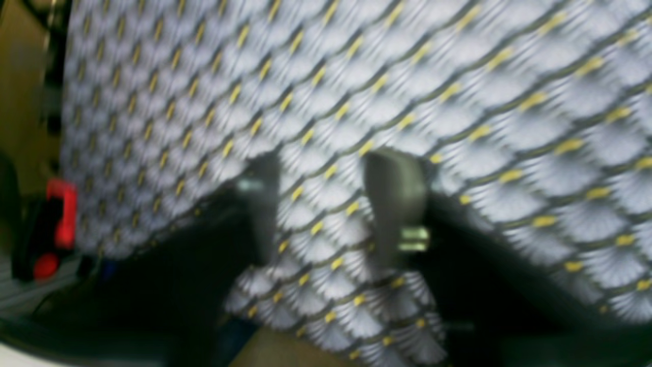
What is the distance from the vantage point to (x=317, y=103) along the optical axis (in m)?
0.176

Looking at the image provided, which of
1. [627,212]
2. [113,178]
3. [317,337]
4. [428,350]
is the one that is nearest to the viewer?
[627,212]

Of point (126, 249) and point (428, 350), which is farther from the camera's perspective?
point (126, 249)

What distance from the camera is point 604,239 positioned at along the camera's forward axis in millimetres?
136

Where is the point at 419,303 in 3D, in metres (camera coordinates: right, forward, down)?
(0.053, 0.167, 0.071)

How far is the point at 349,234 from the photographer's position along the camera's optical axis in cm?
17.7

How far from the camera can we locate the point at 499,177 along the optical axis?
148mm

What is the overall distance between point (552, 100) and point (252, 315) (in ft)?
0.755

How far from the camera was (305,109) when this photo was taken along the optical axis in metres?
0.179

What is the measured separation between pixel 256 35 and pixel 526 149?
17.6 cm

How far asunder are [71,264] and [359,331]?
28.9 cm

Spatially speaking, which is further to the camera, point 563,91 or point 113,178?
point 113,178

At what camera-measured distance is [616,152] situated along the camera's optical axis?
0.131 meters

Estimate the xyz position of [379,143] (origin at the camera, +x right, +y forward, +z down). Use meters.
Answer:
(0.029, 0.166, -0.025)

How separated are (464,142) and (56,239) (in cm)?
34.7

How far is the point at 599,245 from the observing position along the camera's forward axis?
136 millimetres

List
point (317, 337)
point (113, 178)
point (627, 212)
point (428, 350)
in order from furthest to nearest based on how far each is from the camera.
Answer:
1. point (113, 178)
2. point (317, 337)
3. point (428, 350)
4. point (627, 212)

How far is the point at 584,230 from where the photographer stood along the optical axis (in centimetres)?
13.8

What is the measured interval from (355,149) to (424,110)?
0.045 meters

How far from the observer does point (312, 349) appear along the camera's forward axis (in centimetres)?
19.3

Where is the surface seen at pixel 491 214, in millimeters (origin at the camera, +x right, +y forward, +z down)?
(87, 150, 15)

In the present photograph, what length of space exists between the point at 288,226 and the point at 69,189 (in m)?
0.218

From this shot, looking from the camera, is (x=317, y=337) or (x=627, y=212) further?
(x=317, y=337)
